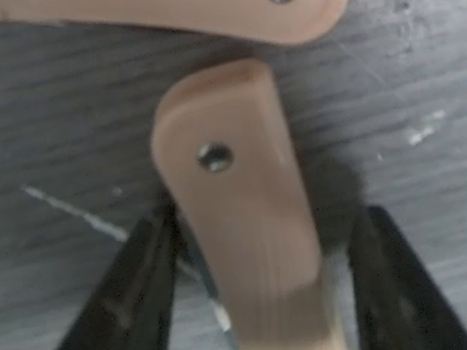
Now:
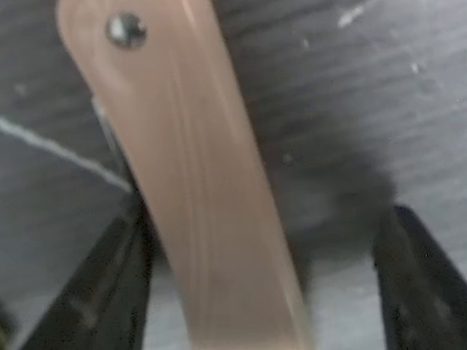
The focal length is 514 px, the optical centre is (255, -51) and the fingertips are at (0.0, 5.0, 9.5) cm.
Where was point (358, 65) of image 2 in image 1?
[423, 177]
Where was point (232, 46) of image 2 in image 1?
[310, 165]
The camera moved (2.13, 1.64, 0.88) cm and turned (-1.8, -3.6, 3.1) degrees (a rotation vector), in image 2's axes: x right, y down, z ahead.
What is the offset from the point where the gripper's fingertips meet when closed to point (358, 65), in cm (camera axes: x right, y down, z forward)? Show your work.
Match in image 1: (423, 177)
Lens distortion: small
Without the rotation = (423, 177) rotated by (1.8, 3.6, -3.1) degrees = (469, 153)
Shift in x = 469 - 358 = 111 px
Pixels from centre = 469 - 255 = 214 px
Depth = (focal length * move right - pixels from centre * move ahead) / shift = (514 * 2.13 - 214 * 0.88) / 111 = (1094.82 - 188.32) / 111 = 906.5 / 111 = 8.2 cm
Right of the camera = (x - centre x) * depth / focal length = (358 - 255) * 8.2 / 514 = 1.6 cm
Down from the camera = (y - centre y) * depth / focal length = (65 - (-51)) * 8.2 / 514 = 1.9 cm
Offset = (right, down, depth) - fingertips = (1.6, 1.9, 8.2) - (0.0, 5.0, 9.5) = (1.6, -3.1, -1.3) cm
Between the fingers? no
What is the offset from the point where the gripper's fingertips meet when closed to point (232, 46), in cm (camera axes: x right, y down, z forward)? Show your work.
Match in image 1: (310, 165)
Lens distortion: small
Without the rotation = (310, 165) rotated by (1.8, 3.6, -3.1) degrees = (353, 144)
Shift in x = 353 - 232 = 121 px
Pixels from centre = 353 - 255 = 98 px
Depth = (focal length * move right - pixels from centre * move ahead) / shift = (514 * 2.13 - 98 * 0.88) / 121 = (1094.82 - 86.24) / 121 = 1008.58 / 121 = 8.3 cm
Right of the camera = (x - centre x) * depth / focal length = (232 - 255) * 8.3 / 514 = -0.4 cm
Down from the camera = (y - centre y) * depth / focal length = (46 - (-51)) * 8.3 / 514 = 1.6 cm
Offset = (right, down, depth) - fingertips = (-0.4, 1.6, 8.3) - (0.0, 5.0, 9.5) = (-0.4, -3.4, -1.2) cm
Between the fingers? no
